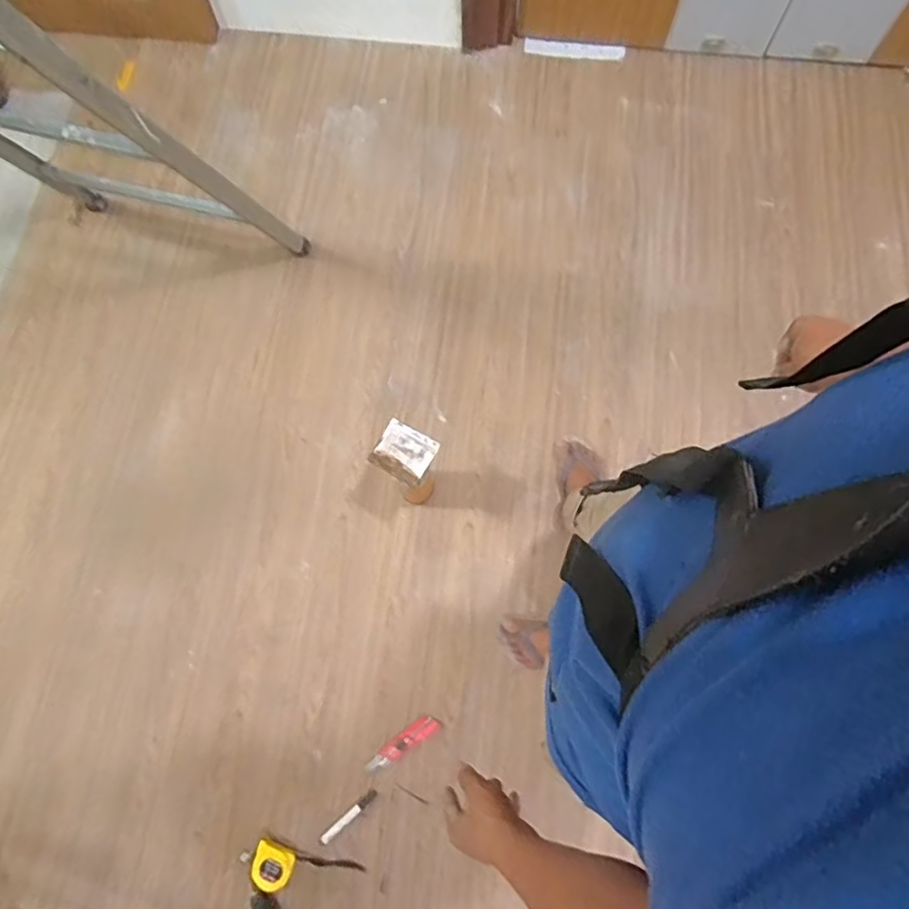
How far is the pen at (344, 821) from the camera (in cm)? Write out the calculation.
Opposite edges: (320, 844), (376, 791)
Actual span parallel to the image plane ≈ 15.8 cm
Apparent span = √((376 − 320)² + (844 − 791)²) = 77 px
Focal length ≈ 590 px
Distance = focal length × actual span ÷ apparent span = 590 × 15.8 ÷ 77 = 121.1 cm
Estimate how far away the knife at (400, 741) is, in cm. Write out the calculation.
Opposite edges: (366, 769), (437, 718)
Actual span parallel to the image plane ≈ 18.2 cm
Apparent span = √((437 − 366)² + (769 − 718)²) = 87 px
Distance = focal length × actual span ÷ apparent span = 590 × 18.2 ÷ 87 = 123.4 cm
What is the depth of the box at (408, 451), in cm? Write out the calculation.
Opposite edges: (379, 439), (429, 468)
Actual span parallel to the image plane ≈ 10.9 cm
Apparent span = √((429 − 379)² + (468 − 439)²) = 58 px
Distance = focal length × actual span ÷ apparent span = 590 × 10.9 ÷ 58 = 110.9 cm
